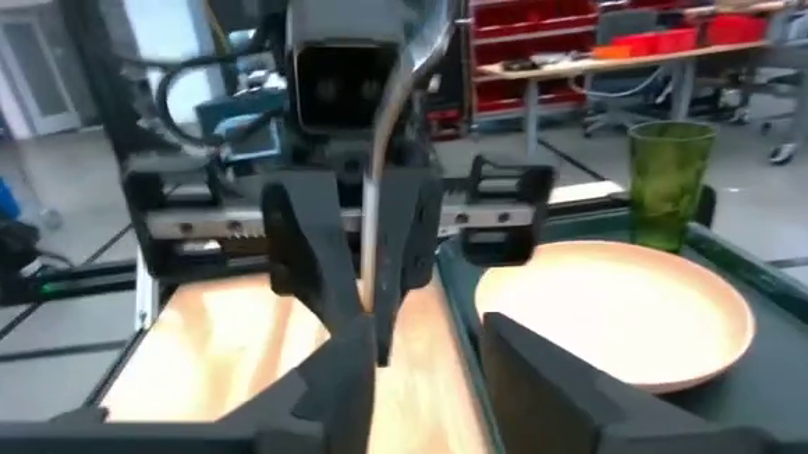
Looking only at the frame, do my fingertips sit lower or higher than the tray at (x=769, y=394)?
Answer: higher
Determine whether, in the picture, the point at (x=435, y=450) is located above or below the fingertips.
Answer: below
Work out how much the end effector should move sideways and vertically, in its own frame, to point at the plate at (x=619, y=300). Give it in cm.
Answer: 23.6 to the right, 15.8 down
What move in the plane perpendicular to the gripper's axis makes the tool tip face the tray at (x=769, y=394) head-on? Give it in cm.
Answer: 29.2 to the right, 17.3 down
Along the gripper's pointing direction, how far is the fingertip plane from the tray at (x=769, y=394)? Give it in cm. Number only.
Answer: 19.3
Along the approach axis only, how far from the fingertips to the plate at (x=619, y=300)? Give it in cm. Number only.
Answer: 33.0
